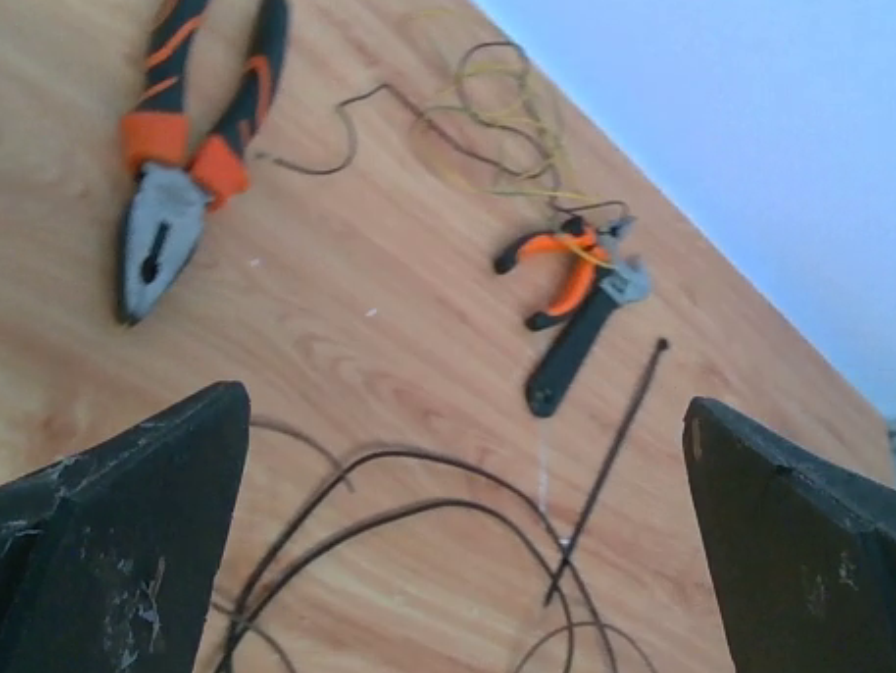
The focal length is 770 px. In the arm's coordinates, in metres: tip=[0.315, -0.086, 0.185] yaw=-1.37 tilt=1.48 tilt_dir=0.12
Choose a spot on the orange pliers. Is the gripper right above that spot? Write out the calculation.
Orange pliers: at (579, 238)
Where the gripper would land: (124, 571)
Offset right in the image ≈ 0.224 m
Offset up in the image ≈ 0.253 m
Image right, in the arm's axes = (cos(yaw), sin(yaw)) = (cos(-1.37), sin(-1.37)) = (0.199, -0.980)
Image up, in the arm's axes = (-sin(yaw), cos(yaw)) = (0.980, 0.199)
Move = offset right · image right + offset up · image up = 0.224 · (0.199, -0.980) + 0.253 · (0.980, 0.199) = (0.293, -0.169) m
Goal = tip + move = (0.315, -0.086) + (0.293, -0.169) = (0.608, -0.255) m
Distance to move = √(0.293² + (-0.169)²) = 0.338 m
Lined up (within 0.02 m)? 0.338 ≥ 0.02, so no
